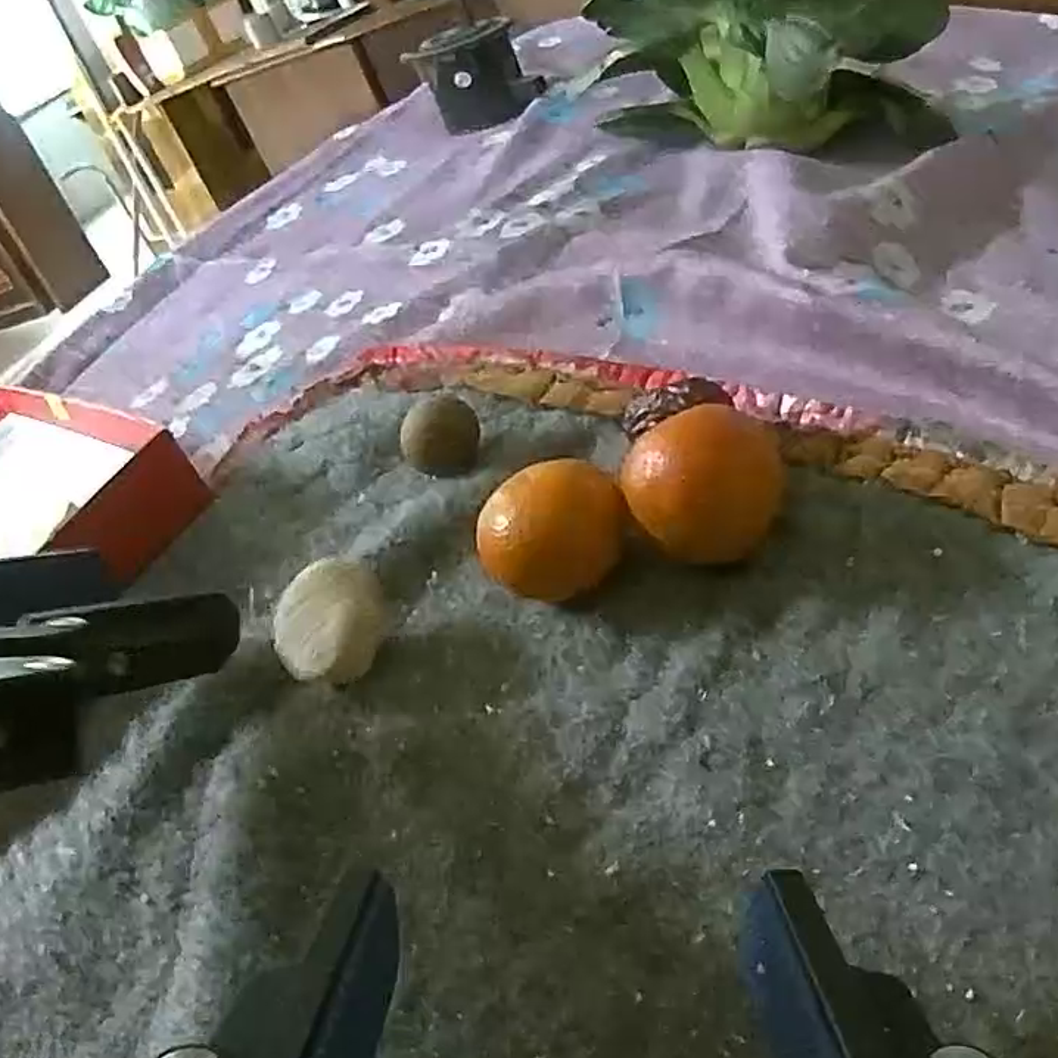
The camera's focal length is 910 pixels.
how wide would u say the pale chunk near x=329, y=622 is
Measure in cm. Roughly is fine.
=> Approximately 3 cm
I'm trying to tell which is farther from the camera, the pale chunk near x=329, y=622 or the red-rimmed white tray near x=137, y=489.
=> The red-rimmed white tray
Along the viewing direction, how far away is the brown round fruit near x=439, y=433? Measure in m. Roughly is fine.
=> Approximately 0.23 m
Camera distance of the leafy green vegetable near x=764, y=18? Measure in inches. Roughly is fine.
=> Approximately 11 in
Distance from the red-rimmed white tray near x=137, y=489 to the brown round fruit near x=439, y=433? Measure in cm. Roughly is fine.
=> Approximately 10 cm
